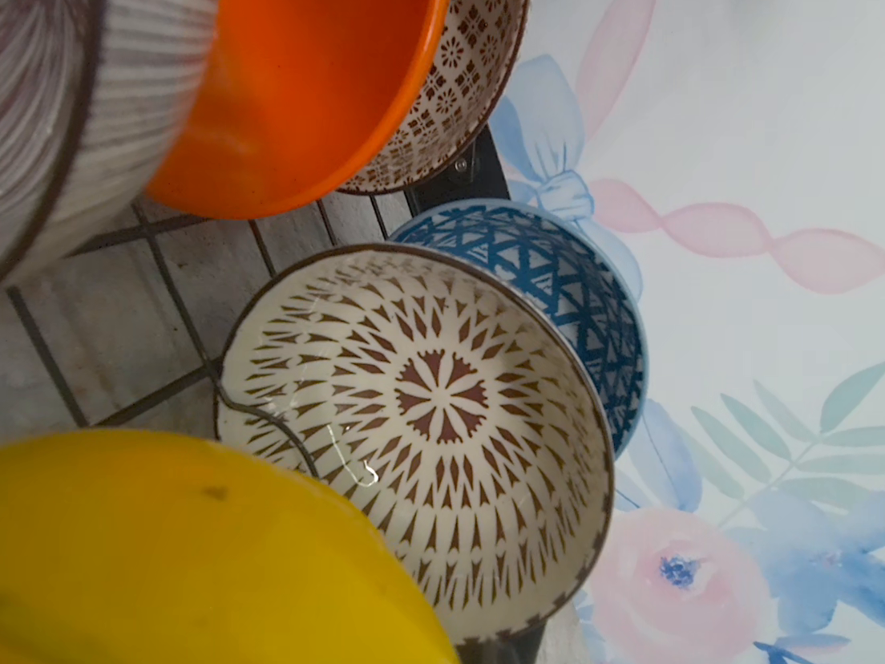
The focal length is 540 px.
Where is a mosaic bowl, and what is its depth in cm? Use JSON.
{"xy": [428, 387], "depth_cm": 18.7}
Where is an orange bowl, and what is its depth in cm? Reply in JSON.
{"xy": [279, 100], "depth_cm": 13.9}
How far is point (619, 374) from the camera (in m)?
0.203
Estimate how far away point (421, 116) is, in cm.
16.8
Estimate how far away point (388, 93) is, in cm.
12.0
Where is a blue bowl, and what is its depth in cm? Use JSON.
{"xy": [514, 240], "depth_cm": 20.0}
